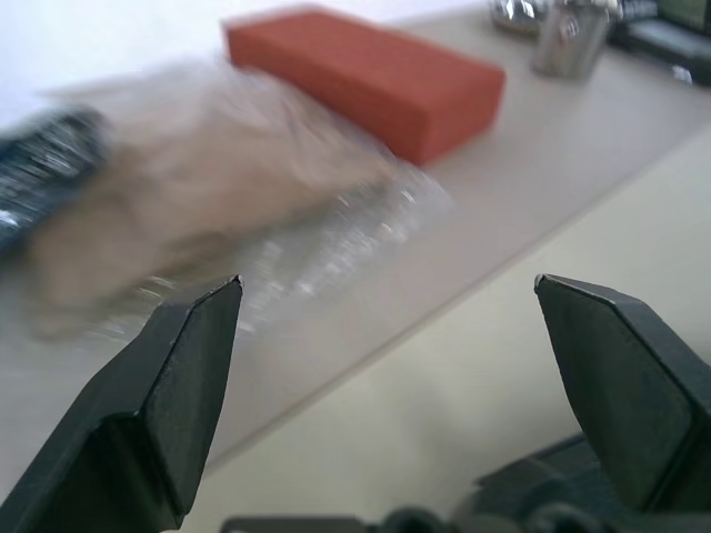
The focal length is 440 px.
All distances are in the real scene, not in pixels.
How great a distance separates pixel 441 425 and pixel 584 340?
93 millimetres

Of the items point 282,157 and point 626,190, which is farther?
point 626,190

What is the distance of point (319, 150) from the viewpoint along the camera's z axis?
0.278 meters

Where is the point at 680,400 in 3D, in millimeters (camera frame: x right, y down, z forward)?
(45, 18, 60)

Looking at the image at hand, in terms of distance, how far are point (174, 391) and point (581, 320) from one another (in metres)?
0.074

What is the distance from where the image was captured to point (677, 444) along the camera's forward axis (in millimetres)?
61

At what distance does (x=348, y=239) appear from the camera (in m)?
0.242

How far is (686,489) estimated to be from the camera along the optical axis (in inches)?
2.37

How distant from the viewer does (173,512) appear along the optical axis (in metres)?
0.069

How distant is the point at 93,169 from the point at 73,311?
3.66 inches

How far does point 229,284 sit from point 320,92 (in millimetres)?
288

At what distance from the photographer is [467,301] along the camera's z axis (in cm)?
22.2

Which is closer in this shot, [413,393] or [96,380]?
[96,380]

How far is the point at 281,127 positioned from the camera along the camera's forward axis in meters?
0.289

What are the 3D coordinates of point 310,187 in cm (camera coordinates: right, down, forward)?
(-2.6, -4.6, 24.6)

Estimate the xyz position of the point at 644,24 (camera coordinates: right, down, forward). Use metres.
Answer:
(0.375, -0.317, 0.559)

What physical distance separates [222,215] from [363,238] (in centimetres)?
7.6

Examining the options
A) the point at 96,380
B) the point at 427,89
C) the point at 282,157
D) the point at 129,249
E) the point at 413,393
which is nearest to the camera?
the point at 96,380

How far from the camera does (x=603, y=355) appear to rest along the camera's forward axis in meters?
0.077

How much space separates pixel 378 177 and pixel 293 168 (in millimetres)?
53

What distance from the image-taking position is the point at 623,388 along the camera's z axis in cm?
7.1

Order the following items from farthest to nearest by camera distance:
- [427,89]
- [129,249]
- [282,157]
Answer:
[427,89], [282,157], [129,249]

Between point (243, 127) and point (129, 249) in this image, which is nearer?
point (129, 249)
